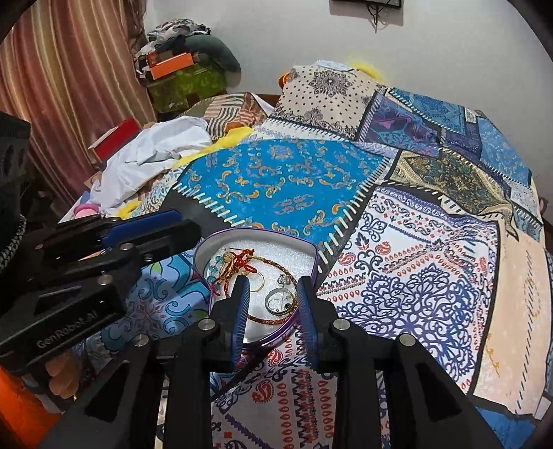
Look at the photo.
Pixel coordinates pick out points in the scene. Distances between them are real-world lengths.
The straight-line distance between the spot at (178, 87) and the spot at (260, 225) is 55.0 inches.
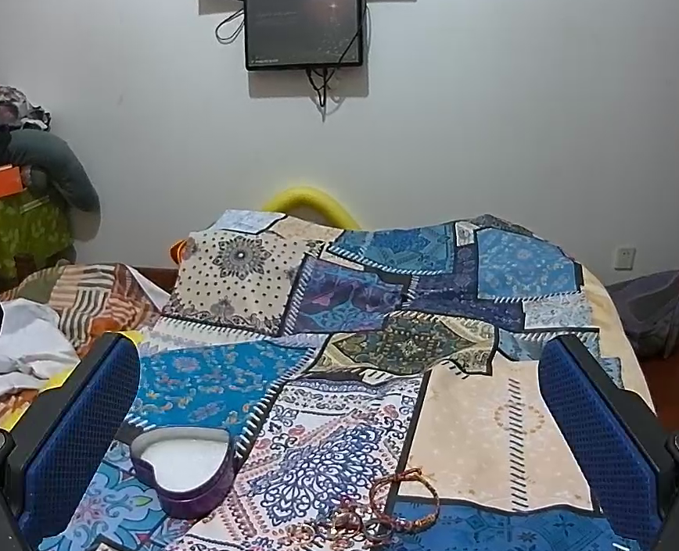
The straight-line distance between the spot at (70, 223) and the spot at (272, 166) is 36.7 inches.
